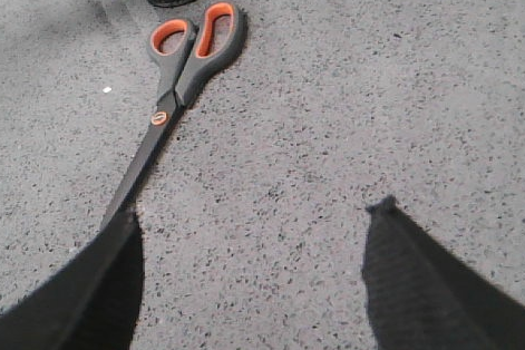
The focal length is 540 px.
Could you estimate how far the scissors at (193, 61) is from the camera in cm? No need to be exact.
Its depth is about 39 cm.

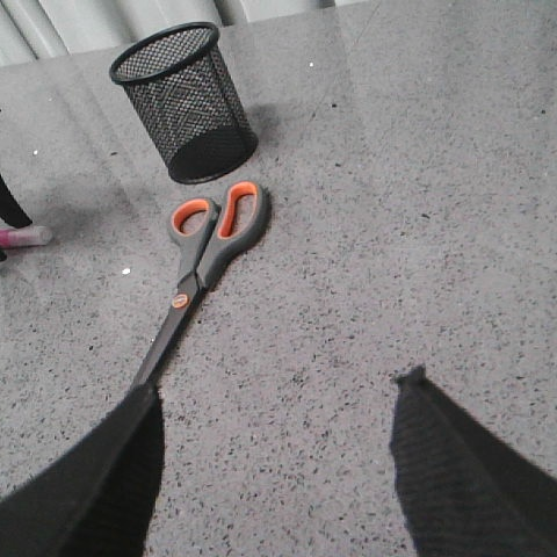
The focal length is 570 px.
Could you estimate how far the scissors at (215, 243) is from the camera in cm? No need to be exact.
Its depth is about 39 cm.

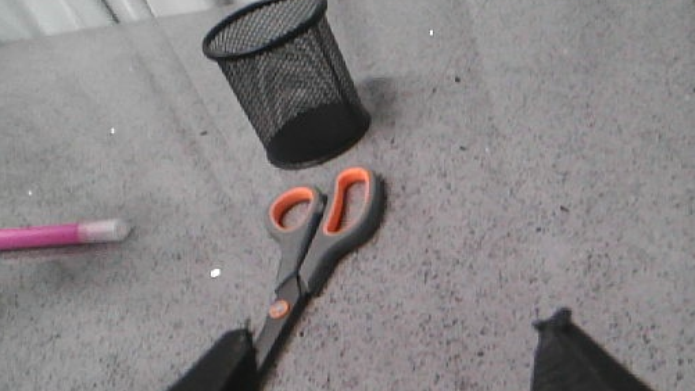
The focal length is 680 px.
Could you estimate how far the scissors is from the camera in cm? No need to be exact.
Its depth is about 40 cm.

